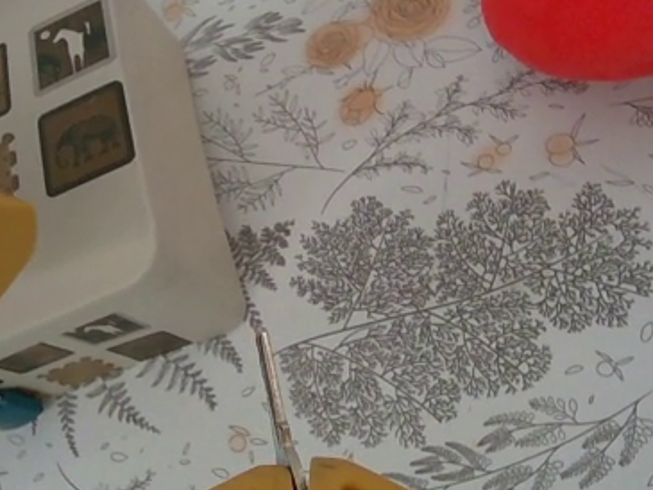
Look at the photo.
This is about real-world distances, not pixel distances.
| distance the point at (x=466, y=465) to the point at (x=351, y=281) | 8.8 centimetres |
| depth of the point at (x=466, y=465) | 26.6 centimetres |
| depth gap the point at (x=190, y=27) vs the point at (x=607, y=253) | 11.0 centimetres |
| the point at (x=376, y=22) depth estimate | 34.6 centimetres |
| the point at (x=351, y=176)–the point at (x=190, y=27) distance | 13.9 centimetres |
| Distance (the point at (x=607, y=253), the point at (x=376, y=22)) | 15.7 centimetres |
